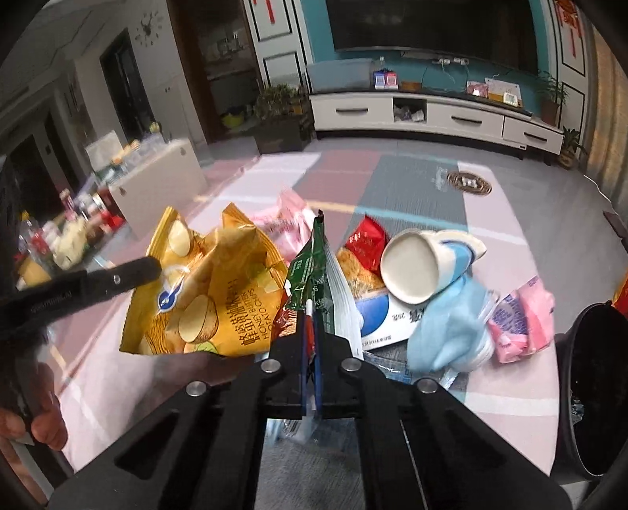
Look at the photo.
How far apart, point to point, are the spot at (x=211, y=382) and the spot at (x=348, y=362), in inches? They're about 6.6 in apart.
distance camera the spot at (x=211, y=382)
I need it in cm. Around 18.4 cm.
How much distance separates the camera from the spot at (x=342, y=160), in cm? 45.2 cm.
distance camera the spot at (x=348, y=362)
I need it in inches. The spot at (x=348, y=362) sits about 3.2 in away.
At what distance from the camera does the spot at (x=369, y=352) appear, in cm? It's 18.1 cm away.
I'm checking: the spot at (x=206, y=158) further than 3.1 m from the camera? nope
